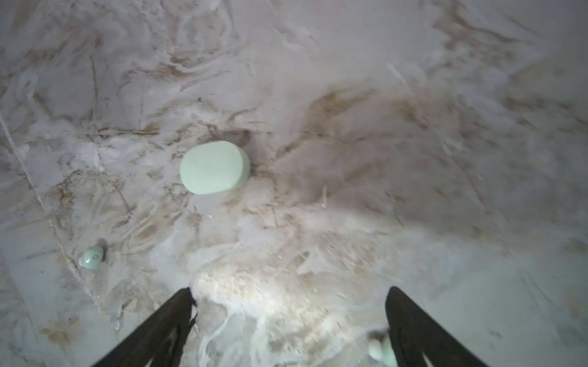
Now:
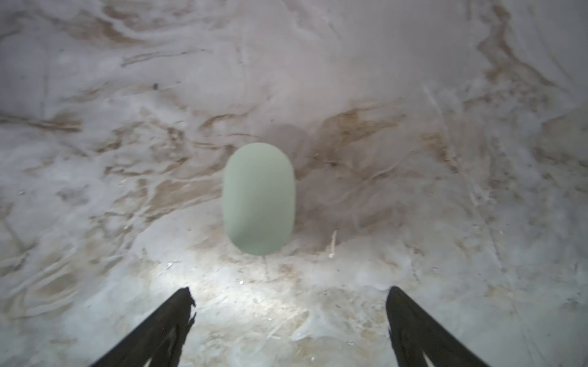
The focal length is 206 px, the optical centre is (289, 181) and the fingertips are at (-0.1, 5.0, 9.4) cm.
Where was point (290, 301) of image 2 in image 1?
[294, 243]
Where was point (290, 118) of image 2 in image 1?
[286, 106]
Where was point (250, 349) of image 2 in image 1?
[267, 280]
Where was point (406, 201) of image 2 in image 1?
[383, 157]
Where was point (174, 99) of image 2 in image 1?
[211, 105]
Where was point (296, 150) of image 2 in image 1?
[291, 128]
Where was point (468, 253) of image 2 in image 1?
[448, 198]
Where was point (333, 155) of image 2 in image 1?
[319, 128]
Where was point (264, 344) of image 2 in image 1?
[277, 276]
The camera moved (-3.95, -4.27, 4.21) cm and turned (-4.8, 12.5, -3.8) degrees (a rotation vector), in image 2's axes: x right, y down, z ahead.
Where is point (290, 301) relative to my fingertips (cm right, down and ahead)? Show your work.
In image 1: (294, 243)
Lens distortion: small
Without the rotation = (294, 243) rotated by (4.8, -12.5, 3.8) degrees = (245, 224)
Disparity in y = 224 - 301 = -77 px
Pixels from centre = 224 - 181 = 43 px
Depth = (focal length * move down - pixels from centre * move ahead) / disparity = (206 * (-4.27) - 43 * 4.21) / (-77) = (-879.62 - 181.03) / (-77) = -1060.65 / (-77) = 13.8 cm
Right of the camera ~ 0.1 cm
Down from the camera ~ 7.6 cm
From the fingertips = (right, down, depth) - fingertips = (0.1, 7.6, 13.8) - (-0.1, 5.0, 9.4) = (0.2, 2.6, 4.4) cm
Between the fingers? no
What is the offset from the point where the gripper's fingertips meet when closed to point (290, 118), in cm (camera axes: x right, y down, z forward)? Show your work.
In image 1: (286, 106)
Lens distortion: small
Without the rotation = (286, 106) rotated by (4.8, -12.5, 3.8) degrees = (245, 82)
Disparity in x = 245 - 290 = -45 px
Pixels from centre = 245 - 289 = -44 px
Depth = (focal length * move right - pixels from centre * move ahead) / disparity = (206 * (-3.95) - (-44) * 4.21) / (-45) = (-813.7 - (-185.24)) / (-45) = -628.46 / (-45) = 14.0 cm
Right of the camera ~ 0.1 cm
Down from the camera ~ -4.1 cm
From the fingertips = (right, down, depth) - fingertips = (0.1, -4.1, 14.0) - (-0.1, 5.0, 9.4) = (0.2, -9.1, 4.6) cm
Between the fingers? no
